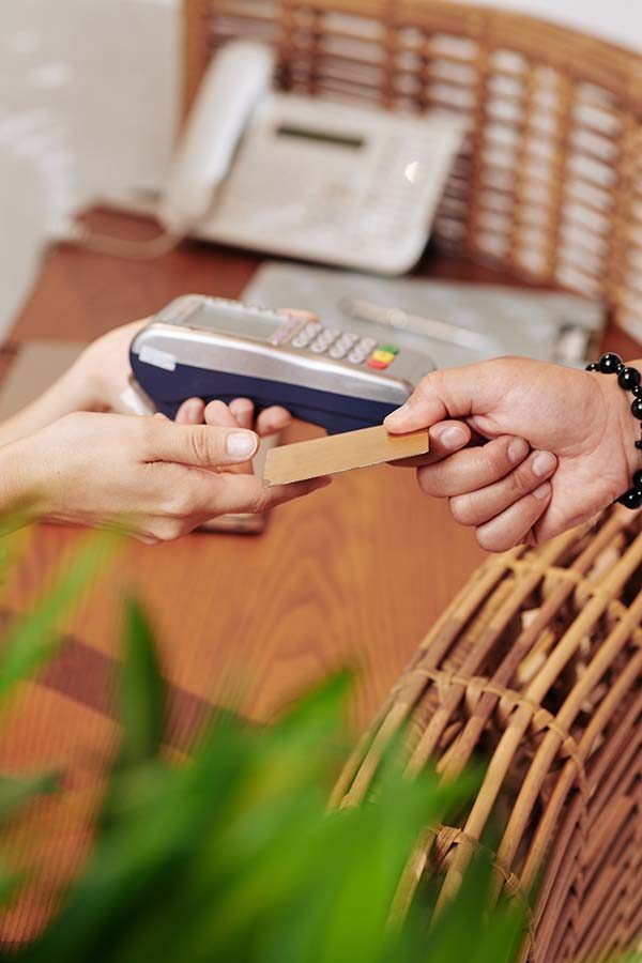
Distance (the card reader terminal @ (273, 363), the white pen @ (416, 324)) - 0.358m
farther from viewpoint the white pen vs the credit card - the white pen
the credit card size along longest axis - 0.071m
